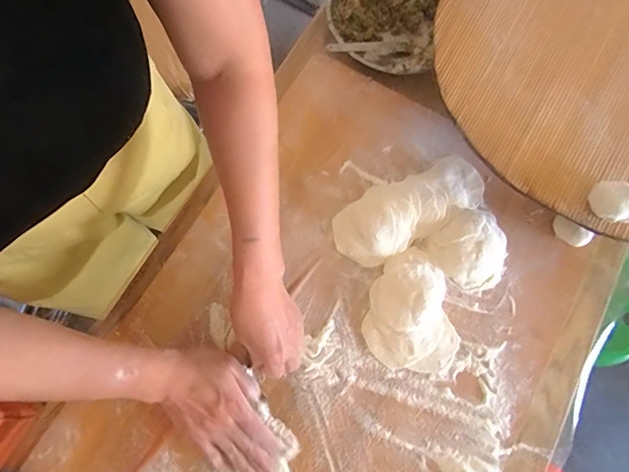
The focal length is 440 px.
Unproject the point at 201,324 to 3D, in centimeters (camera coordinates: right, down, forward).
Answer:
(-14.7, 11.6, 57.1)

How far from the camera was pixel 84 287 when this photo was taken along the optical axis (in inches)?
26.96

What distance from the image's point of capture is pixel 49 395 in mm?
395

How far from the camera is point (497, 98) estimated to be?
1.824 ft

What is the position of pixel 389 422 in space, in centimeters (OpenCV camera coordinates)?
(9.3, 23.0, 54.3)

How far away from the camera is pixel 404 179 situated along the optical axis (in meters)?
0.625

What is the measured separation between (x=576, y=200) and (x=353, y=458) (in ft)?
1.330

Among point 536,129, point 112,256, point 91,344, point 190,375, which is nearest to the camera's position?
point 91,344

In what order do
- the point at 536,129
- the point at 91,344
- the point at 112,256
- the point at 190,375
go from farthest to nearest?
1. the point at 112,256
2. the point at 536,129
3. the point at 190,375
4. the point at 91,344

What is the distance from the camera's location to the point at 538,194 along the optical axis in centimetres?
51.8

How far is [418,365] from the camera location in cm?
56.0

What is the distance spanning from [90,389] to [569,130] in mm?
615

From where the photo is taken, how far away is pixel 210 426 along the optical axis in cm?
49.9

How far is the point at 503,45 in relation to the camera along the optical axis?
1.852 ft

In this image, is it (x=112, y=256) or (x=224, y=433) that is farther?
(x=112, y=256)

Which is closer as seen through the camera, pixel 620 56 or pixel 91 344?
pixel 91 344

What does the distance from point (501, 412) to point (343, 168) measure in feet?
1.251

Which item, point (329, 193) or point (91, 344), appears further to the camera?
point (329, 193)

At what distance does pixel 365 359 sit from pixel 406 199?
217 millimetres

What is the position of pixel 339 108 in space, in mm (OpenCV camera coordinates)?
(37, -188, 648)

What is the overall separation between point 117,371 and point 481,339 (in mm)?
436

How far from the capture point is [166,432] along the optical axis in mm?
533

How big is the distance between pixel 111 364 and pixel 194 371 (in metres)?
0.089
